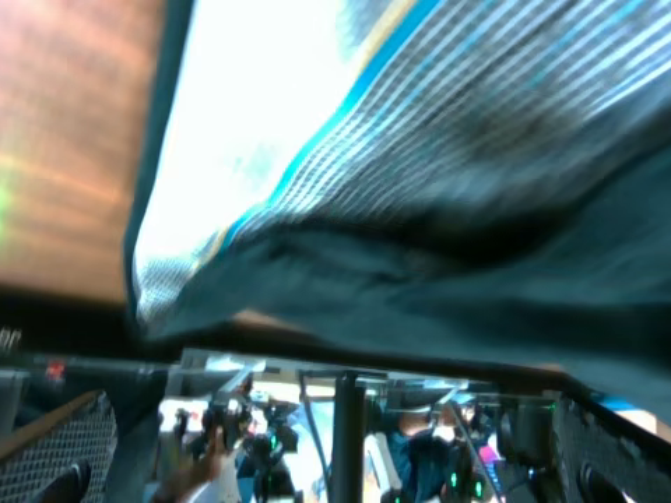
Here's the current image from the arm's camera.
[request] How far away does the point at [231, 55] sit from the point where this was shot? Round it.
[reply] Estimated at 2 in.
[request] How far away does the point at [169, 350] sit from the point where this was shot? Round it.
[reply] Estimated at 9 in.
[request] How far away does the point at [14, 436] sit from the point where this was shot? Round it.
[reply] Estimated at 3 in.
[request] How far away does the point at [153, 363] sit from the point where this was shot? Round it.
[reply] Estimated at 9 in.
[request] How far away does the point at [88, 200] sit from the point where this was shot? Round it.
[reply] Estimated at 4 in.
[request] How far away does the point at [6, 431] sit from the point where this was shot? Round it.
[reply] Estimated at 7 in.
